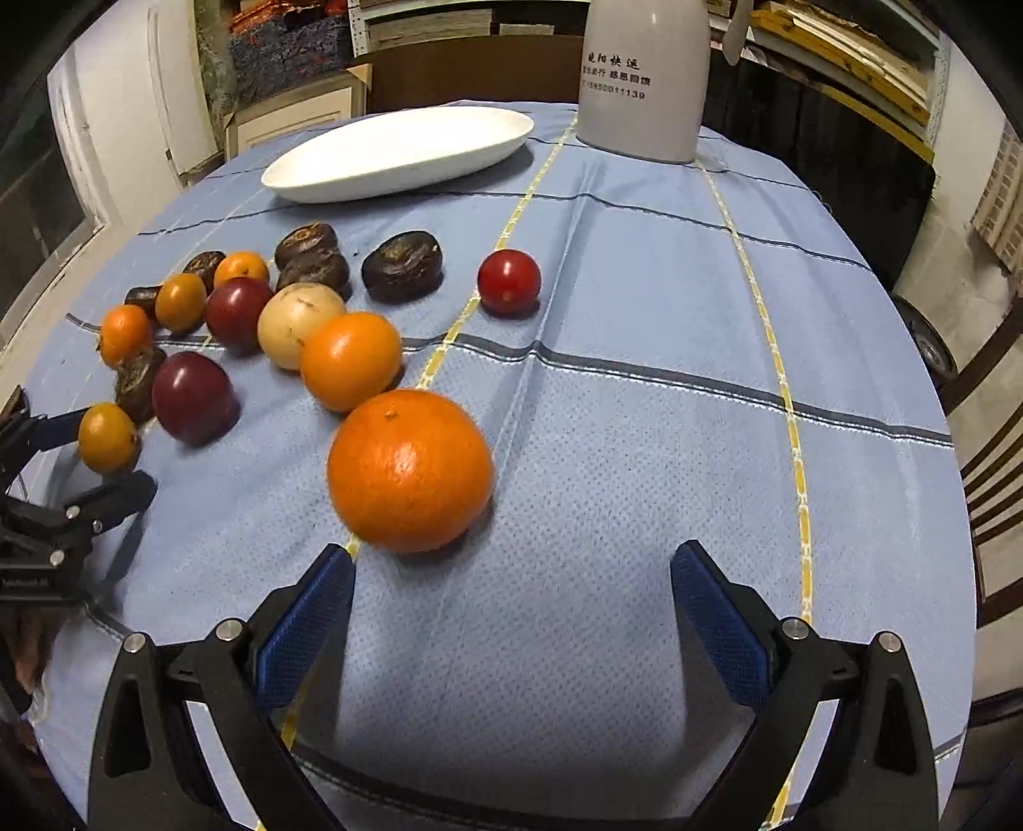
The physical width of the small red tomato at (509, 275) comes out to three centimetres.
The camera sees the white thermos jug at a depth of twenty-nine centimetres.
